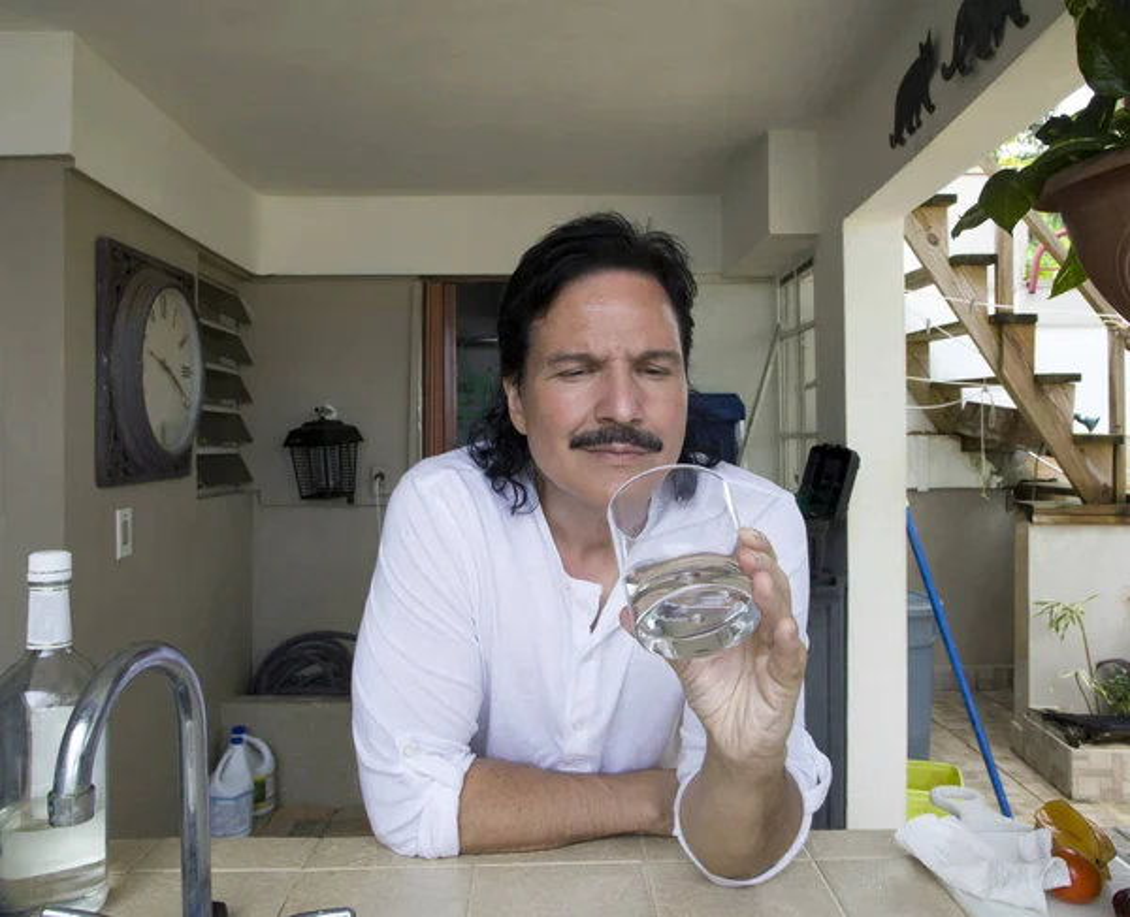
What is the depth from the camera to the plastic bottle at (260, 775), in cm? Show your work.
Opposite edges: (241, 724), (267, 816)
Real size across the line of sight ~ 34.6 cm
Apparent size = sqrt((267 - 241)**2 + (816 - 724)**2) = 96 px
Focal length ~ 910 px
Distance from the camera = focal length * real size / apparent size = 910 * 34.6 / 96 = 328.0 cm
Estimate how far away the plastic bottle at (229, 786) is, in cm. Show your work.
Opposite edges: (232, 734), (232, 837)
Real size across the line of sight ~ 34.9 cm
Apparent size = 837 - 734 = 103 px
Distance from the camera = focal length * real size / apparent size = 910 * 34.9 / 103 = 308.3 cm
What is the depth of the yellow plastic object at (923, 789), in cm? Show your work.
Opposite edges: (935, 761), (935, 815)
Real size across the line of sight ~ 17.7 cm
Apparent size = 815 - 761 = 54 px
Distance from the camera = focal length * real size / apparent size = 910 * 17.7 / 54 = 298.3 cm
